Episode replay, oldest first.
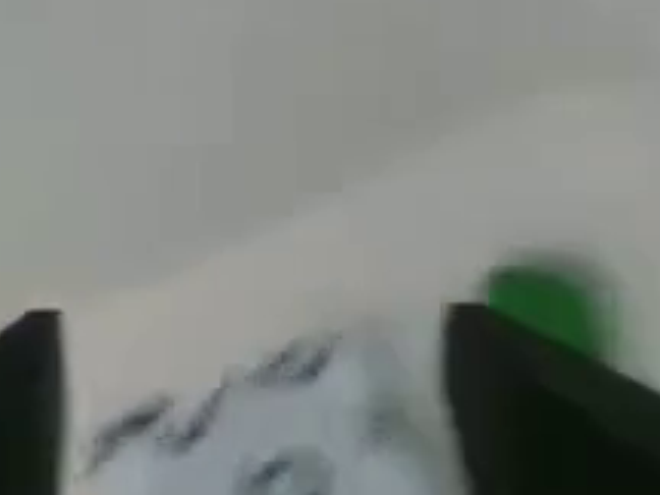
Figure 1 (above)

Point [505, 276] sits 13in from the camera.
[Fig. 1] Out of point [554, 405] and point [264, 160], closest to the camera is point [554, 405].
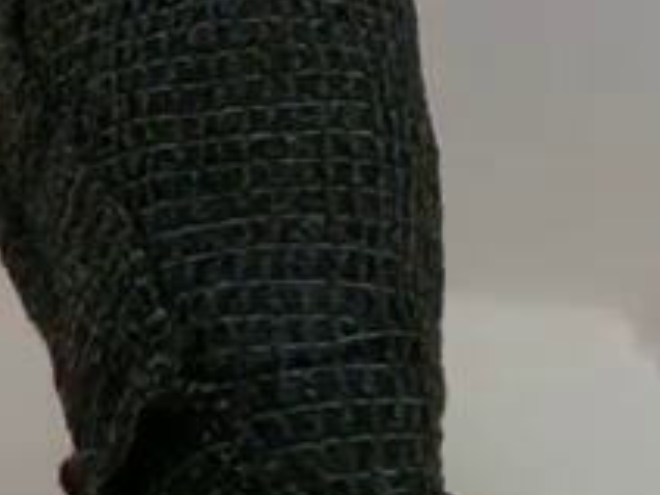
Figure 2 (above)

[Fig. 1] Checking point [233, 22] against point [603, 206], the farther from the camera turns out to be point [603, 206].
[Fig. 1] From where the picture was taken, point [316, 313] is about 14in away.
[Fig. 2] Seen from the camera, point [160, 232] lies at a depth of 3in.
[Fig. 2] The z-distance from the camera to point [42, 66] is 3in.
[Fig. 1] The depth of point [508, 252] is 14in.
